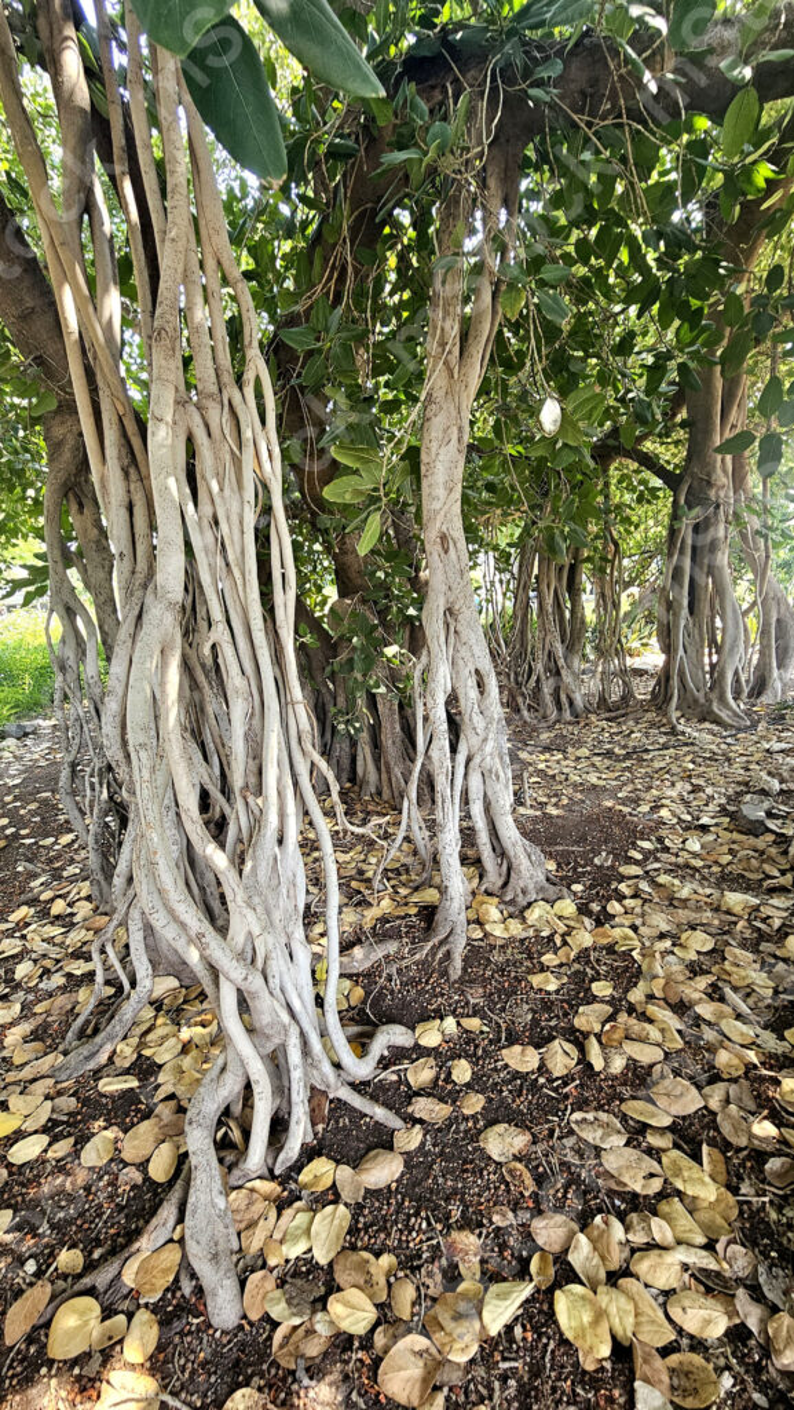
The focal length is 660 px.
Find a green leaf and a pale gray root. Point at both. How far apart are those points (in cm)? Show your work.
Green leaf: pixel (237, 99), depth ≈ 68.6 cm
Pale gray root: pixel (452, 579), depth ≈ 147.2 cm
Gap across the image ≈ 45.4 cm
Depth gap = 147.2 - 68.6 = 78.6 cm
Distance = √(gap across the image² + depth gap²) = √(45.4² + 78.6²) = 90.8 cm
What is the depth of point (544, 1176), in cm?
95.7
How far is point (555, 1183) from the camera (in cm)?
94.8
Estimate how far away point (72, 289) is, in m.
1.115
